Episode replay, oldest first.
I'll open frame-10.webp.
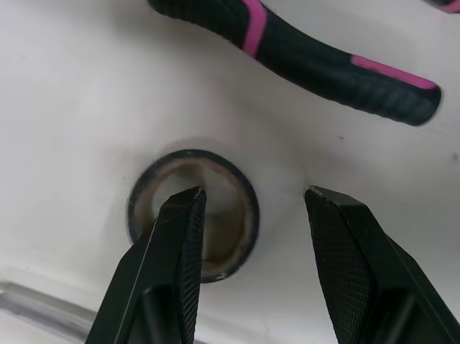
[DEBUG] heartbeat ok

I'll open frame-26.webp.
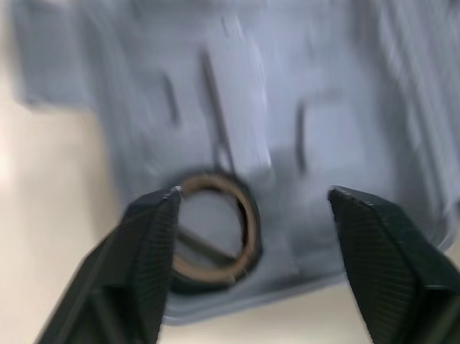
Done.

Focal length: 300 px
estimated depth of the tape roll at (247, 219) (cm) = 11.6
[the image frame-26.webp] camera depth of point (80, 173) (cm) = 12.3
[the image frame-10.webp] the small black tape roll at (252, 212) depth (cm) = 9.4
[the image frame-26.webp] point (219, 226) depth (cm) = 11.7
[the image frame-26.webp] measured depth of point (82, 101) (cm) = 11.1
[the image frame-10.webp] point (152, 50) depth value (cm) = 9.5
